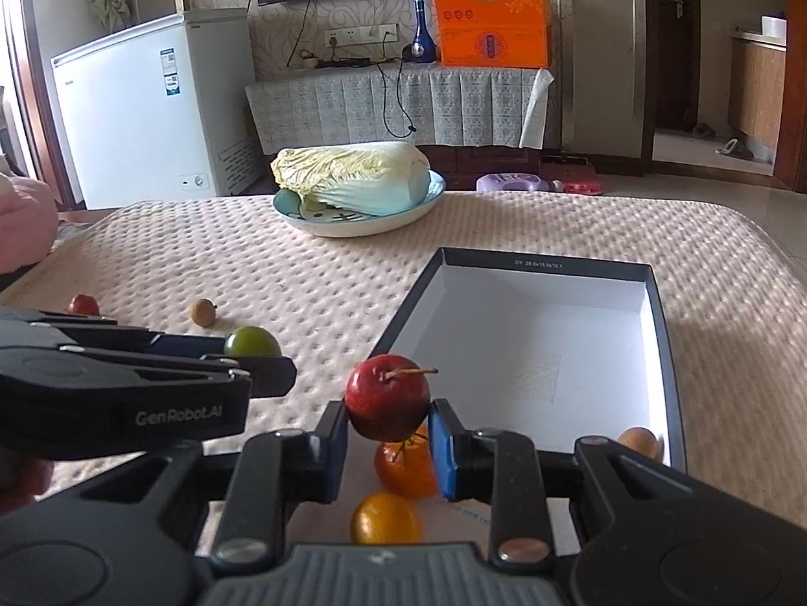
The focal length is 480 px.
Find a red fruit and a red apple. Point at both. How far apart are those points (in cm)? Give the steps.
Red fruit: pixel (83, 303), depth ~ 39.7 cm
Red apple: pixel (389, 392), depth ~ 13.7 cm
Offset in the image plane ~ 29.0 cm
Depth offset = 39.7 - 13.7 = 26.0 cm
Distance = sqrt(offset in the image plane**2 + depth offset**2) = sqrt(29.0**2 + 26.0**2) = 38.9 cm
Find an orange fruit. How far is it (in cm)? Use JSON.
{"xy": [382, 520], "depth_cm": 18.9}
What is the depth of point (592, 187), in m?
1.787
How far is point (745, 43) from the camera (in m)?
2.170
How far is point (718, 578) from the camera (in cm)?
4.2
